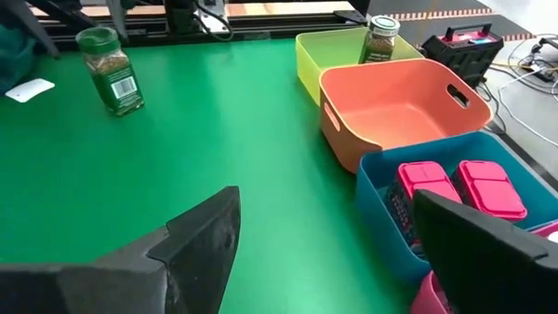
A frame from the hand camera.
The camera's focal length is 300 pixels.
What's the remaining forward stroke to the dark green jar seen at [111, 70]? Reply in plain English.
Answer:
0.29 m ahead.
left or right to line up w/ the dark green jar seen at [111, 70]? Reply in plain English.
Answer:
Left, judging by the image.
